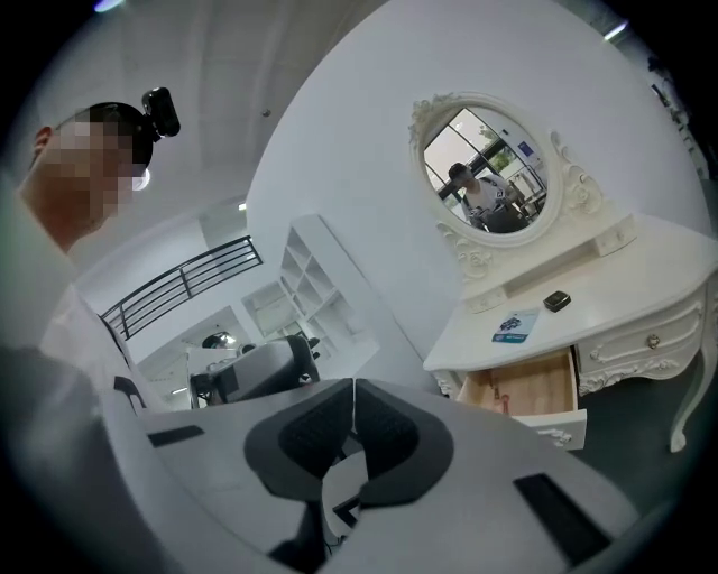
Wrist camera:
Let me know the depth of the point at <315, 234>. Around 1236 mm.
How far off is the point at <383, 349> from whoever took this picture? Around 1118 mm.
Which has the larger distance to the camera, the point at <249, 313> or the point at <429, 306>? The point at <249, 313>.
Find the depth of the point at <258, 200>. Around 2055 mm.
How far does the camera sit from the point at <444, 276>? Around 845 mm.
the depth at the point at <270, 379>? Around 90 mm.
